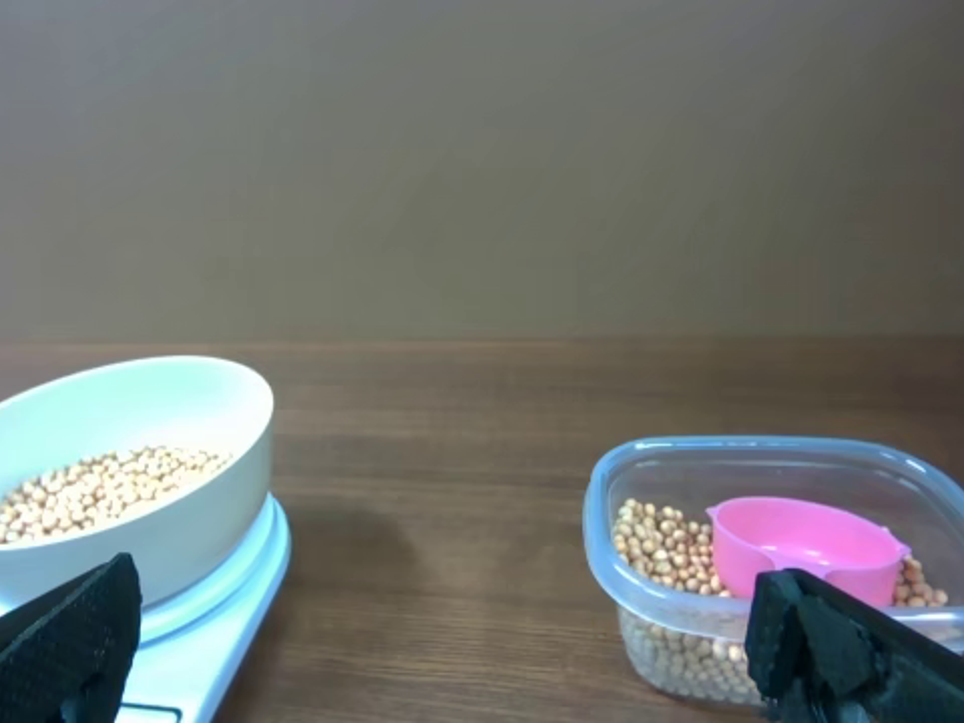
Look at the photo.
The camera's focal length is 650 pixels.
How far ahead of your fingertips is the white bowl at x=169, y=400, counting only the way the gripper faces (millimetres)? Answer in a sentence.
Along where the gripper points, the separation between its tips and the white bowl at x=169, y=400 is 276 millimetres.
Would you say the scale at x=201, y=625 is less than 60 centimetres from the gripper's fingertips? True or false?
true
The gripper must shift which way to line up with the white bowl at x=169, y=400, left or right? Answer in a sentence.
To bring the tool in line with the white bowl at x=169, y=400, nudge it left.
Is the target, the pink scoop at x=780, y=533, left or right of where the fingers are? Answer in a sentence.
From the hand's current position, the pink scoop at x=780, y=533 is to the right.
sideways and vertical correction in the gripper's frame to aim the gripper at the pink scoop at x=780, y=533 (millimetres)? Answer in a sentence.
The sideways and vertical offset from the gripper's axis to the pink scoop at x=780, y=533 is 153 millimetres right and 132 millimetres down.
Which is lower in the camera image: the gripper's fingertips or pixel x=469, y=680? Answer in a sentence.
Pixel x=469, y=680 is lower in the camera image.
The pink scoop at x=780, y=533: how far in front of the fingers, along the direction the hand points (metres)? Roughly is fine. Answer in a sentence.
The axial distance from the jaws to the pink scoop at x=780, y=533 is 0.18 metres.
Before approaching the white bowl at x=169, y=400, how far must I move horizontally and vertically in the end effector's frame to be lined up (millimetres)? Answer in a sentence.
To center the white bowl at x=169, y=400 on the tool axis, the gripper moves 176 millimetres left and 115 millimetres down.
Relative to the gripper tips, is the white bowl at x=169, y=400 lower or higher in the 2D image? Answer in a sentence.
In the 2D image, the white bowl at x=169, y=400 appears higher than the gripper tips.
